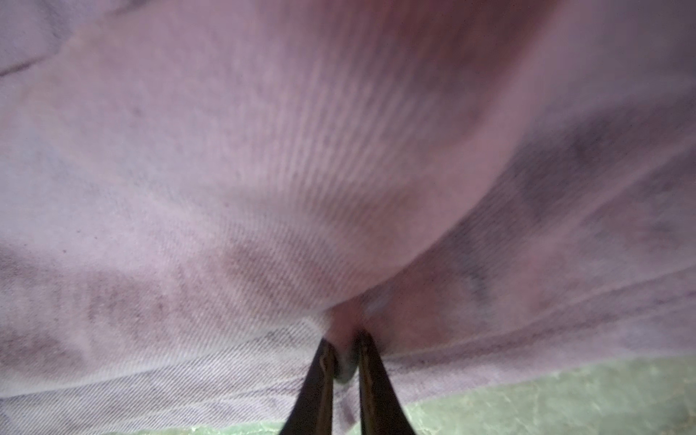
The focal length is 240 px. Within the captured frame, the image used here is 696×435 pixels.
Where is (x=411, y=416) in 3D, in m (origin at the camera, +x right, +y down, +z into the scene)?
(0.029, 0.080, 0.102)

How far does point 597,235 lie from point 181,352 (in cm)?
14.6

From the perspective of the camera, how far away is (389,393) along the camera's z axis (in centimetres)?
6.6

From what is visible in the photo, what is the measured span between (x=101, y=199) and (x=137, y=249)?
0.02 metres

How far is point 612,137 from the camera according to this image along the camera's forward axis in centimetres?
7.1

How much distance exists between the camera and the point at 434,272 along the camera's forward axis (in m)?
0.09

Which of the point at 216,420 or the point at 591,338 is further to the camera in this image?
the point at 216,420

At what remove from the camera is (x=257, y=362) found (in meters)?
0.09

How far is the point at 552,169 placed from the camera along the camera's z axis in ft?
0.25

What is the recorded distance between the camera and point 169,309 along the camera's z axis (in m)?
0.09

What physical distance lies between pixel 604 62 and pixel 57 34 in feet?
0.55

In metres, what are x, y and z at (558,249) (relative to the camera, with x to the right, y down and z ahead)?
(0.069, 0.011, 0.078)

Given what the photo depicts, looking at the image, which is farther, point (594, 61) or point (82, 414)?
point (82, 414)

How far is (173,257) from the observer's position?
0.09 metres

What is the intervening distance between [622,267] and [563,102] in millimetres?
51

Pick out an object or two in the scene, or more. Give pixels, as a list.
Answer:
- trousers (263,170)

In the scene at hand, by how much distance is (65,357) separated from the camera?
0.305ft
